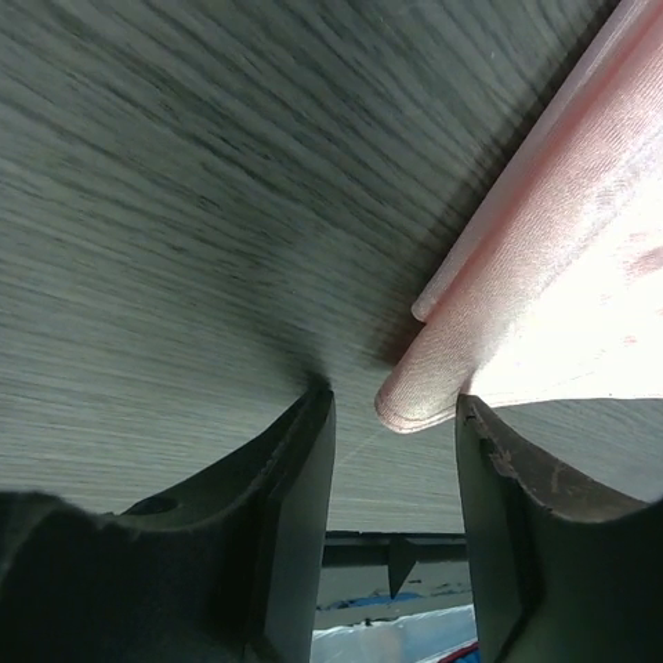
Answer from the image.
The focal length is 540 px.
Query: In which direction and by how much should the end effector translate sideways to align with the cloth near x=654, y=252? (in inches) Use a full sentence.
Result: The arm's lateral step to align the jaws with the cloth near x=654, y=252 is 2.7 in to the right.
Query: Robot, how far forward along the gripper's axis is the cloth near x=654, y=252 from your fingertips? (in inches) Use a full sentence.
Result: To be level with the cloth near x=654, y=252, the gripper must still advance 0.9 in.
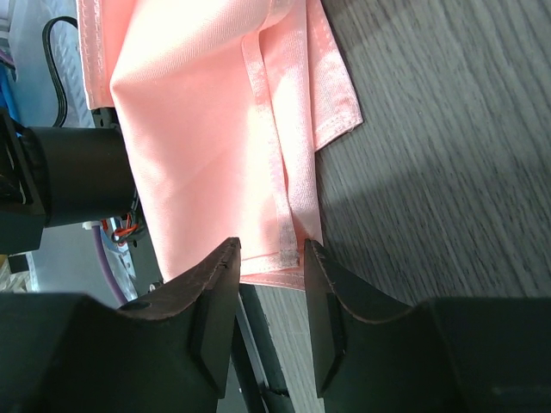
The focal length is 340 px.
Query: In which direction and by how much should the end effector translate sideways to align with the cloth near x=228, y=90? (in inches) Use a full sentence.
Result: The arm's lateral step to align the jaws with the cloth is 0.8 in to the left.
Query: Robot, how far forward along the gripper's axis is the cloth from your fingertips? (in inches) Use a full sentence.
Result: To be level with the cloth, the gripper must still advance 2.1 in.
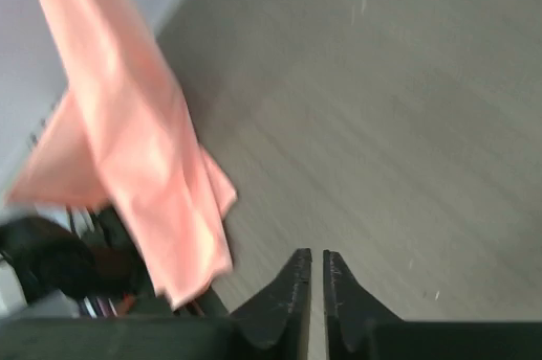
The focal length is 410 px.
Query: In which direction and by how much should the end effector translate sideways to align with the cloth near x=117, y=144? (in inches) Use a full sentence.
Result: The arm's lateral step to align the jaws with the cloth is 8.2 in to the left.
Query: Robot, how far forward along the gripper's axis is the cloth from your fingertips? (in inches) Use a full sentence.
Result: To be level with the cloth, the gripper must still advance 9.3 in.
